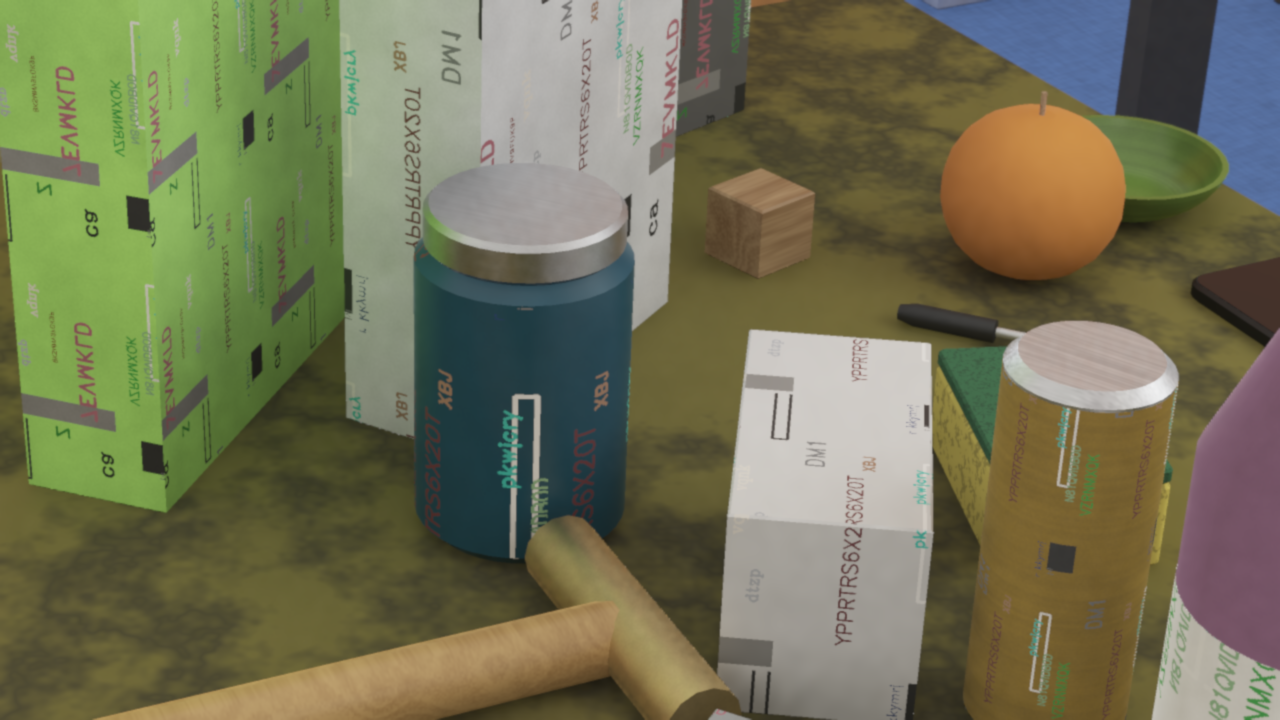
Input: Please report the distance between the lens and the box located at column 829, row 528. Give it in cm. Format: JSON
Output: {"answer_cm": 81.8}
Input: Please report the distance between the lens and the plug located at column 954, row 323. Give it in cm. Format: JSON
Output: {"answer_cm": 108.6}
Input: Please report the distance between the lens and the can located at column 1068, row 523. Give it in cm. Format: JSON
Output: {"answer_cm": 79.4}
Input: Please report the distance between the lens and the jar located at column 521, row 356. Give it in cm. Format: JSON
Output: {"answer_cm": 88.1}
Input: Please report the distance between the lens and pixel column 1030, row 52. Give it in cm. Format: JSON
Output: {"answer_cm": 392.0}
Input: Please report the distance between the lens and pixel column 319, row 684. Give it in cm. Format: JSON
Output: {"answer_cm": 81.7}
Input: How far does the camera sit from pixel column 326, row 73? Give it in cm. Format: JSON
Output: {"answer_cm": 101.9}
Input: please estimate depth for pixel column 187, row 127
Give it in cm. Format: JSON
Output: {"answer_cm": 90.6}
